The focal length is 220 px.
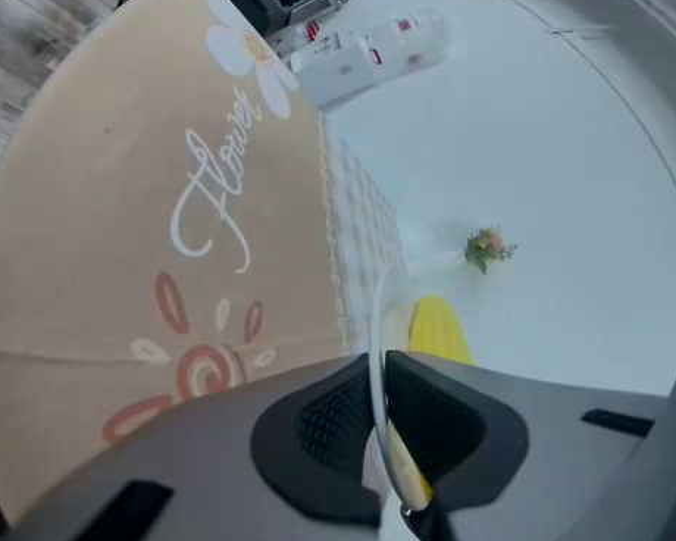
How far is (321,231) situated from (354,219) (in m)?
0.131

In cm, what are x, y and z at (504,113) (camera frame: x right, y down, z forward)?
(76.5, -73.1, 69.8)

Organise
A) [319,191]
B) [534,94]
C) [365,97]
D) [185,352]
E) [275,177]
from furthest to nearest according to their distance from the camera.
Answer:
[365,97], [534,94], [319,191], [275,177], [185,352]

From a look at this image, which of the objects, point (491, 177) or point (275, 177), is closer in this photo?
point (275, 177)

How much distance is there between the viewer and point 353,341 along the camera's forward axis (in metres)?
0.268

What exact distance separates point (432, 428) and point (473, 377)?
2.6cm

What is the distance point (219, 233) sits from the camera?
139 mm

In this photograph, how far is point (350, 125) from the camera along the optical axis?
1.097 m

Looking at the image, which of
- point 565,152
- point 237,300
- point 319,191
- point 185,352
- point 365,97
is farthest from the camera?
point 365,97

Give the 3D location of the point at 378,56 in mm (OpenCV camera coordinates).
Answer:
(185, -1229, 920)

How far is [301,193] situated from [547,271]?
2.858 feet

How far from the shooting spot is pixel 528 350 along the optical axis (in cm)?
59.8

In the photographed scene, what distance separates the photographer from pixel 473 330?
70.2cm

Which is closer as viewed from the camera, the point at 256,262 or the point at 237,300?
the point at 237,300

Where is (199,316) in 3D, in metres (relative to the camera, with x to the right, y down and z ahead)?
(-0.077, 0.027, 0.117)

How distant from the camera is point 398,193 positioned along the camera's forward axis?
906 millimetres

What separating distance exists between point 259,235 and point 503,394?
176mm

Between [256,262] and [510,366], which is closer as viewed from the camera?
[256,262]

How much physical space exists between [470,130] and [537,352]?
3.225 feet

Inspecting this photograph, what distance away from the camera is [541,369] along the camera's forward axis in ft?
1.855

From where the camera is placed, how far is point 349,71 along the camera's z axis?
0.975m

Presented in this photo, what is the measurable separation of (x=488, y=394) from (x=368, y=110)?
54.34 inches

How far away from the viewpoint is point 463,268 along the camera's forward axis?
0.743m
